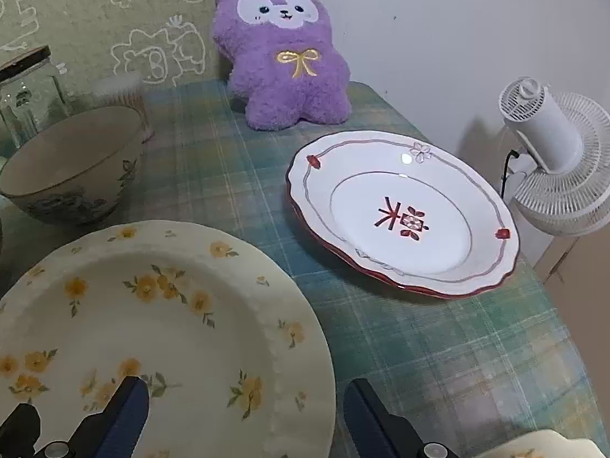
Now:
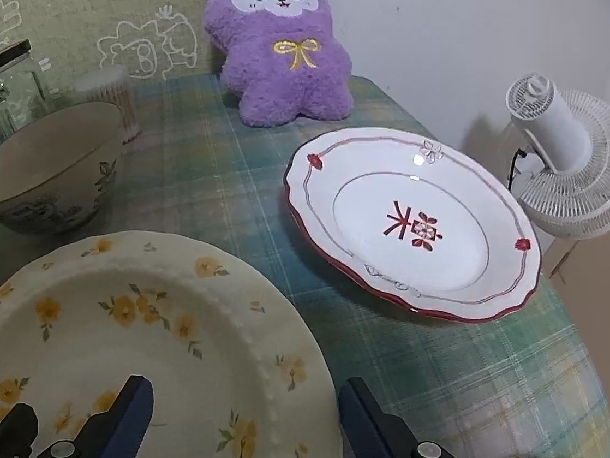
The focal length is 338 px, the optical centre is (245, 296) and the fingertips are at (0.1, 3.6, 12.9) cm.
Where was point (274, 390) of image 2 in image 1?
[277, 348]
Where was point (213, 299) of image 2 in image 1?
[225, 276]
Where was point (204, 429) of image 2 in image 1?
[216, 386]
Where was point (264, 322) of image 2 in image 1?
[268, 293]
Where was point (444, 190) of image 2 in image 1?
[432, 187]
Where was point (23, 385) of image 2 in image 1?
[51, 355]
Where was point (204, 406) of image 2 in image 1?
[216, 367]
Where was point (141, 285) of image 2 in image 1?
[161, 266]
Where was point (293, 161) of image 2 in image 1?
[294, 162]
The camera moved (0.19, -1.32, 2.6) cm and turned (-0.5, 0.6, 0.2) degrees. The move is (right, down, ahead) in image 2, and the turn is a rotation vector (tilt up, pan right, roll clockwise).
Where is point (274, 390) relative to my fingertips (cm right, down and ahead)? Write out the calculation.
Same point in image 1: (277, 348)
Lens distortion: small
Corrected for the turn = (277, 348) rotated by (0.5, -0.6, -0.2) degrees = (274, 345)
Parallax in y = 345 - 390 = -45 px
Pixels from centre = 345 - 296 = 49 px
Depth = (focal length * move down - pixels from centre * move ahead) / parallax = (338 * (-1.32) - 49 * 2.6) / (-45) = (-446.16 - 127.4) / (-45) = -573.56 / (-45) = 12.7 cm
Right of the camera ~ 1.1 cm
Down from the camera ~ 3.7 cm
From the fingertips = (right, down, depth) - fingertips = (1.1, 3.7, 12.7) - (0.1, 3.6, 12.9) = (1.0, 0.1, -0.2) cm
Between the fingers? yes
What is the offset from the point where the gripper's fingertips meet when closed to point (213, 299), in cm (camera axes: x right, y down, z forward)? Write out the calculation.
Same point in image 1: (225, 276)
Lens distortion: small
Corrected for the turn = (225, 276) rotated by (0.5, -0.6, -0.2) degrees = (221, 273)
Parallax in y = 273 - 299 = -26 px
Pixels from centre = 273 - 296 = -23 px
Depth = (focal length * move down - pixels from centre * move ahead) / parallax = (338 * (-1.32) - (-23) * 2.6) / (-26) = (-446.16 - (-59.8)) / (-26) = -386.36 / (-26) = 14.9 cm
Right of the camera = (x - centre x) * depth / focal length = (213 - 245) * 14.9 / 338 = -1.4 cm
Down from the camera = (y - centre y) * depth / focal length = (299 - 296) * 14.9 / 338 = 0.1 cm
From the fingertips = (right, down, depth) - fingertips = (-1.4, 0.1, 14.9) - (0.1, 3.6, 12.9) = (-1.5, -3.5, 2.0) cm
Between the fingers? no
